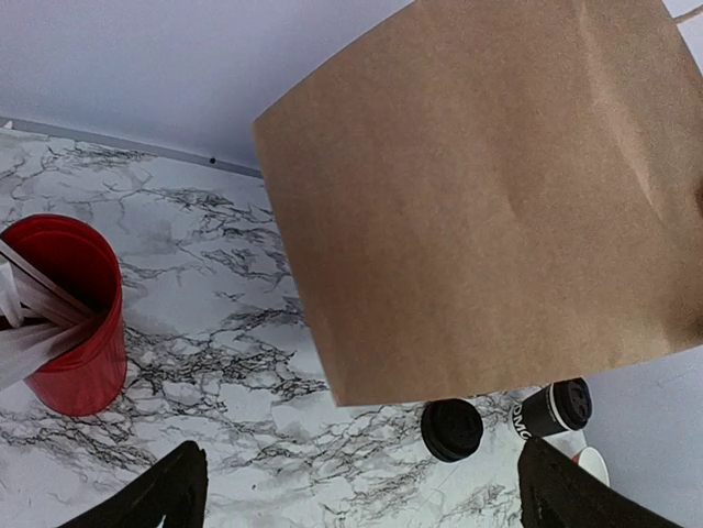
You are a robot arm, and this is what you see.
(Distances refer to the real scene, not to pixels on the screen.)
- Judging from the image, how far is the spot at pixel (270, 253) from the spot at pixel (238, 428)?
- 9.1 in
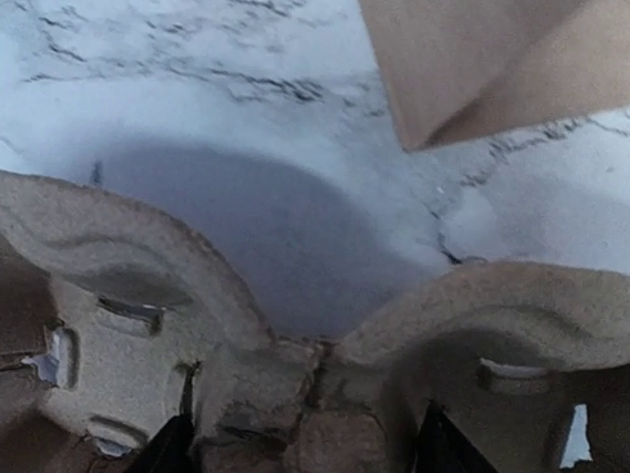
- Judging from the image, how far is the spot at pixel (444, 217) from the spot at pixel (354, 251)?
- 1.0 in
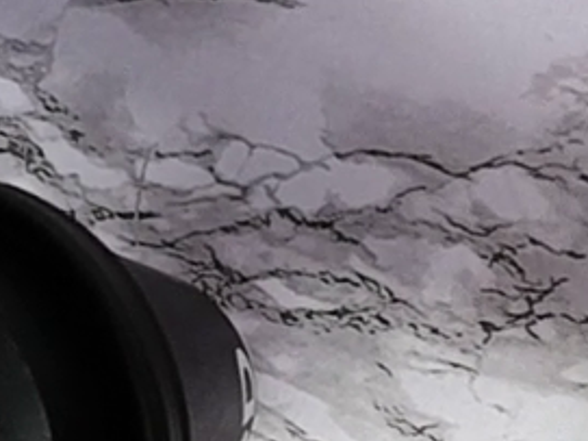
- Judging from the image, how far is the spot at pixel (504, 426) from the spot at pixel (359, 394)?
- 1.6 in
